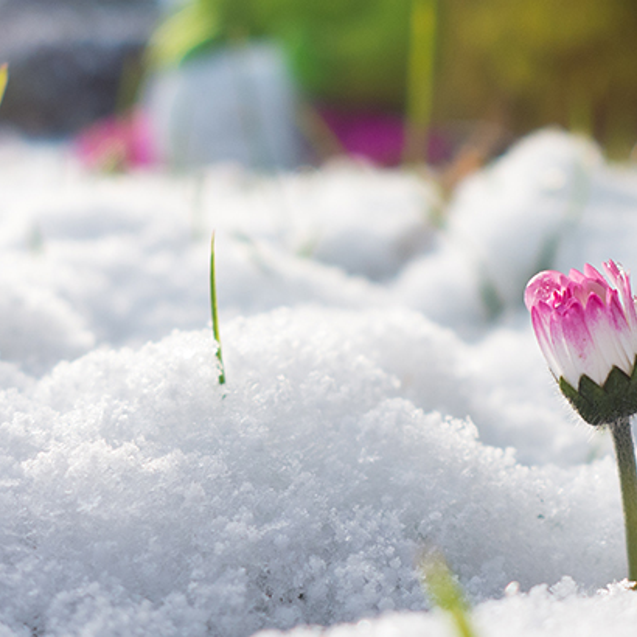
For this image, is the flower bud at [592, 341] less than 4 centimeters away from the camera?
no

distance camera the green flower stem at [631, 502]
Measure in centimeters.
10 centimeters

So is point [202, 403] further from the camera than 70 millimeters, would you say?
yes

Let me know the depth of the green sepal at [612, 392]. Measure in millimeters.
98 millimeters

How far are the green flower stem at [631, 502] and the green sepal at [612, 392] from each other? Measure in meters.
0.01 meters

